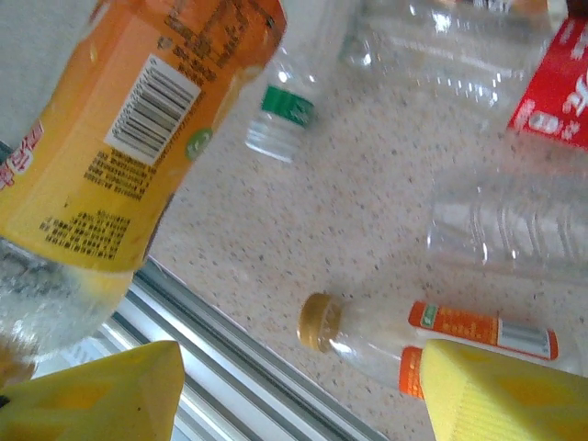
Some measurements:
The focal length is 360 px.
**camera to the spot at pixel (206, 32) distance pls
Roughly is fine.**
12 cm

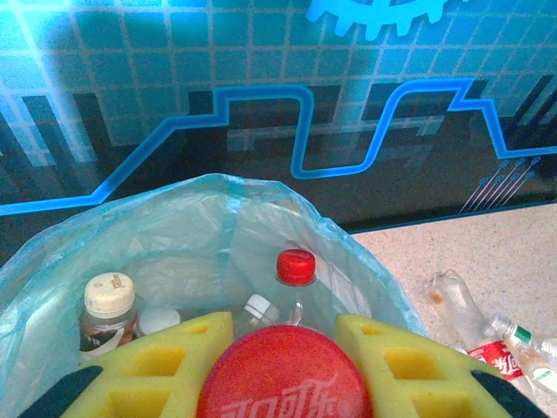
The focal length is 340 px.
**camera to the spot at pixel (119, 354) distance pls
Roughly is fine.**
7 cm

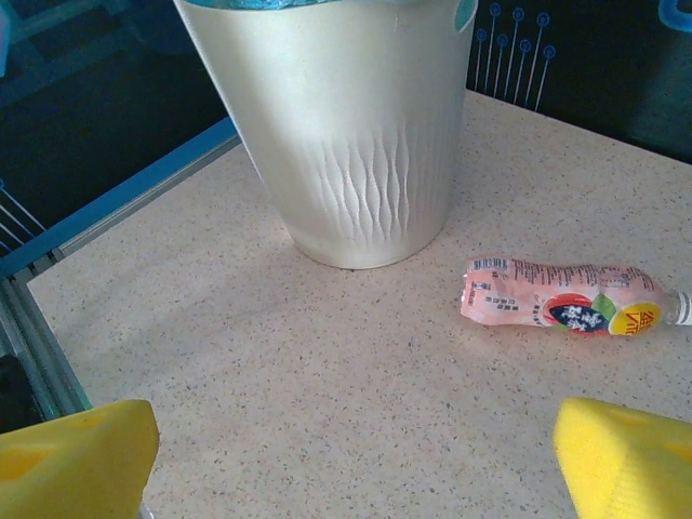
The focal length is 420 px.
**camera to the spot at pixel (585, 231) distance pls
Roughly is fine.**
49 cm

